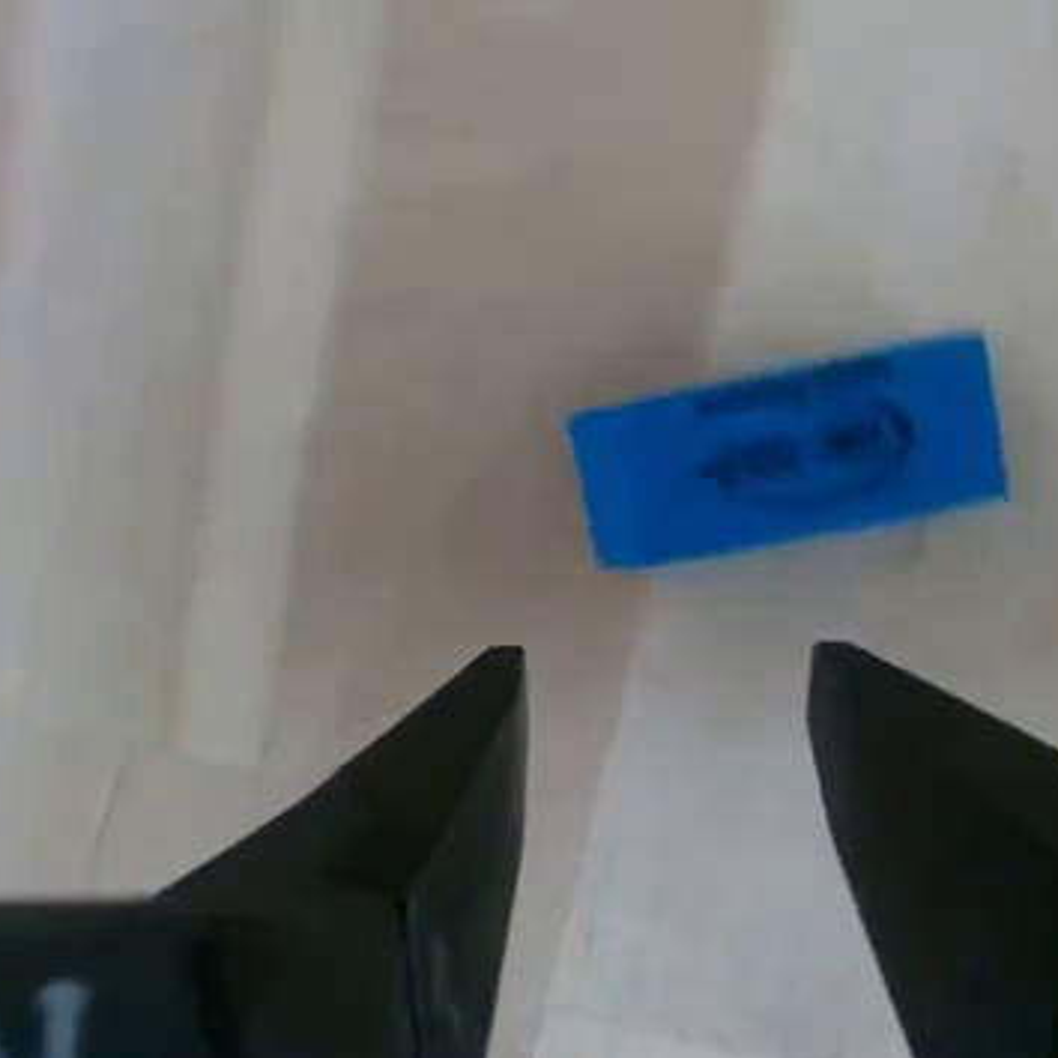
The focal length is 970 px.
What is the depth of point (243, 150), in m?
0.119
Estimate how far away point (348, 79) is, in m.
0.117
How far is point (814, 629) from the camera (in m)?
0.123
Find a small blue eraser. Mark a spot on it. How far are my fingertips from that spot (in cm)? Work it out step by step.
Where the fingertips would meet: at (663, 703), depth ≈ 10.9 cm
Small blue eraser: at (829, 446), depth ≈ 11.3 cm
Ahead = object depth - fingertip depth = 11.3 - 10.9 = 0.4 cm
Right of the fingertips ≈ 2.0 cm
Down from the fingertips ≈ -2.9 cm
Total distance = √(ahead² + right² + down²) = √(0.4² + 2.0² + (-2.9)²) = 3.5 cm
